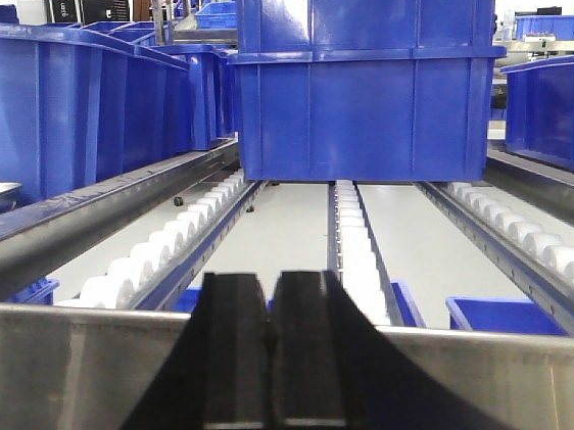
Not the length, the width: how wide is the tall blue bin located at x=363, y=73?
16.3 centimeters.
Tell me how long the tall blue bin located at x=363, y=73 is, end to end.
33.1 centimeters.
I'd like to know which is nearer the camera: the steel rail located at x=57, y=368 or the tall blue bin located at x=363, y=73.
The steel rail.
